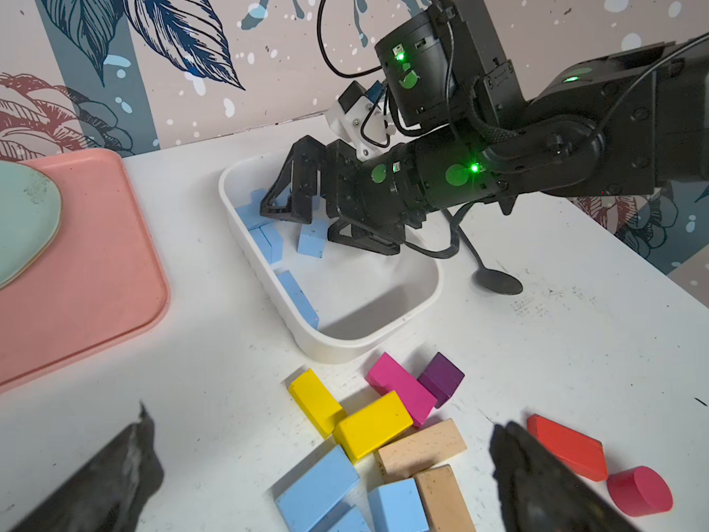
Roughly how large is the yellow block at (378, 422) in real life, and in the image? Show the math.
Real size ≈ 6.0 cm
Endpoints: (341, 446), (403, 406)
Size in the image = sqrt((403 - 341)^2 + (446 - 406)^2) = 74 px
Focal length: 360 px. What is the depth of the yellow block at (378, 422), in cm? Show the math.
Depth = focal length * real size / size in the image = 360 * 6.0 / 74 = 29.2 cm
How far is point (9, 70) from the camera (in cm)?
38.8
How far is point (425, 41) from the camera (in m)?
0.224
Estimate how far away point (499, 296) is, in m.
0.431
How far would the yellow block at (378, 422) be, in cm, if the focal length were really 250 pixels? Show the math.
Depth = focal length * real size / size in the image = 250 * 6.0 / 74 = 20.3 cm
